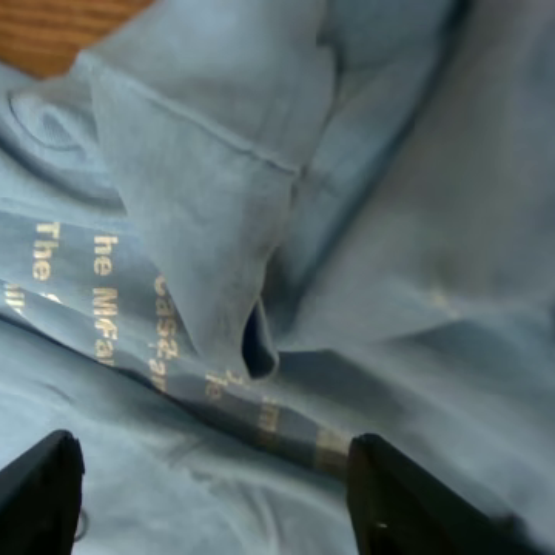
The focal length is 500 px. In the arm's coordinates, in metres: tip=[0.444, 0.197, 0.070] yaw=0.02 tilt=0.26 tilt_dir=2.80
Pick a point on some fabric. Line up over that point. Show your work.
Fabric: at (318, 228)
Spot straight below the gripper: (265, 318)
Offset right in the image ≈ 0.015 m
Offset up in the image ≈ 0.033 m
Image right, in the arm's axes = (cos(yaw), sin(yaw)) = (cos(0.02), sin(0.02)) = (1.000, 0.020)
Image up, in the arm's axes = (-sin(yaw), cos(yaw)) = (-0.020, 1.000)
Move = offset right · image right + offset up · image up = 0.015 · (1.000, 0.020) + 0.033 · (-0.020, 1.000) = (0.014, 0.033) m
New position = tip + move = (0.444, 0.197) + (0.014, 0.033) = (0.458, 0.230) m
Length of the move = √(0.014² + 0.033²) = 0.036 m
Lined up to begin with (within 0.02 m)? 0.036 ≥ 0.02, so no
